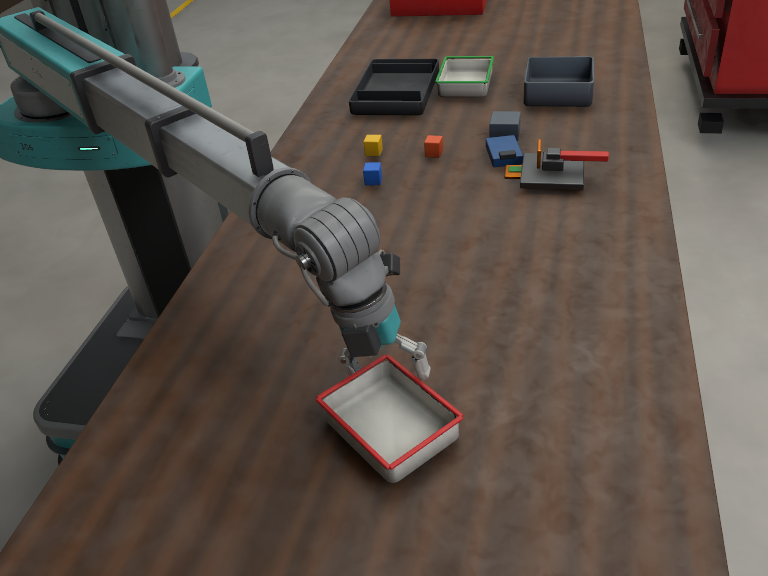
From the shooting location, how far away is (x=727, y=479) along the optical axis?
172.3 centimetres

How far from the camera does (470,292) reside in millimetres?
1005

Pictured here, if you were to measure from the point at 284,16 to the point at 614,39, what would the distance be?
343.2 cm

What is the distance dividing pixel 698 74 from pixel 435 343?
99.11 inches

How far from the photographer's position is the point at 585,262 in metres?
1.034

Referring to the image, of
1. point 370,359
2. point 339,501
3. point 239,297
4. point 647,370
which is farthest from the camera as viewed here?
point 239,297

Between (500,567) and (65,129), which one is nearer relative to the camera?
(500,567)

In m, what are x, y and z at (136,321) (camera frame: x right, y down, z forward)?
(-0.651, 0.088, 1.940)

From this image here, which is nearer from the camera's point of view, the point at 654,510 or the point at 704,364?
the point at 654,510

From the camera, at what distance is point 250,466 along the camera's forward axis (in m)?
0.804

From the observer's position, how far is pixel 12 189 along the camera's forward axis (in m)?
3.177

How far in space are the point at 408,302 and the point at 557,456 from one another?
311 millimetres

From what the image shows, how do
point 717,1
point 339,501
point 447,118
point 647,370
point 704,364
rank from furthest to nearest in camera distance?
point 717,1
point 704,364
point 447,118
point 647,370
point 339,501

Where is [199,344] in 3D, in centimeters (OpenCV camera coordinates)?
(-24.3, 7.4, 97.1)

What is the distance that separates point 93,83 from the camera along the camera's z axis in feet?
3.465

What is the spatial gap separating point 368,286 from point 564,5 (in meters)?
1.400

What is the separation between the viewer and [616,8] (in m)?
1.819

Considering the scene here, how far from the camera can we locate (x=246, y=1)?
500.4 centimetres

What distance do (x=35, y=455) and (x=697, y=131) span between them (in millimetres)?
2694

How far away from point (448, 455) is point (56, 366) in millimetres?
1808

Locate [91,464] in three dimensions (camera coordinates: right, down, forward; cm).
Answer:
(-32.8, 19.8, 82.7)

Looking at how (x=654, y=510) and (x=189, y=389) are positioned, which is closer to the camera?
(x=654, y=510)

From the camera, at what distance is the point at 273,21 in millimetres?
4623
